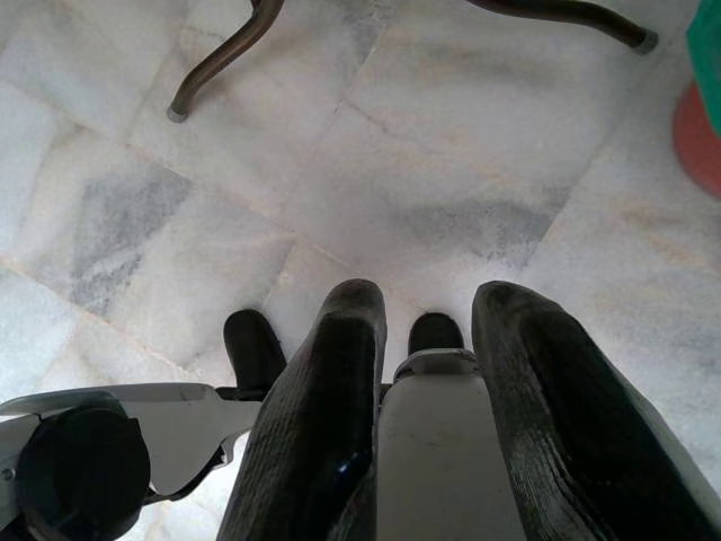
**the depth at the surface at (79, 484)?**
10.7 inches.

**Is the camera more than 11 inches away from the surface at (181, 257)? Return a boolean.**
True

**How much distance separates the camera from the surface at (548, 313)?**
2.9 inches.

**From the camera, how far is the surface at (646, 202)?**
22.5 inches.

